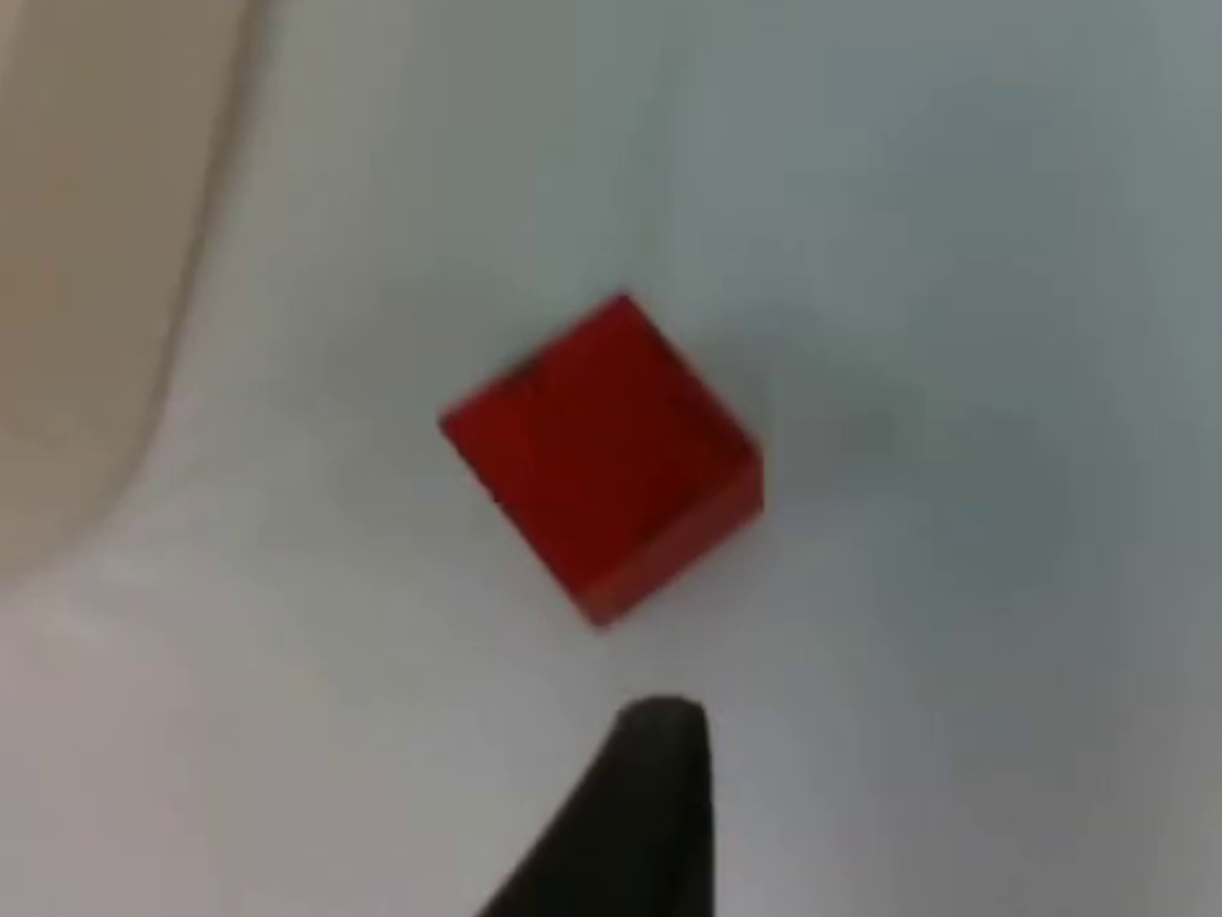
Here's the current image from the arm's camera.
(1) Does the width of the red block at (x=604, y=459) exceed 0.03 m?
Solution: yes
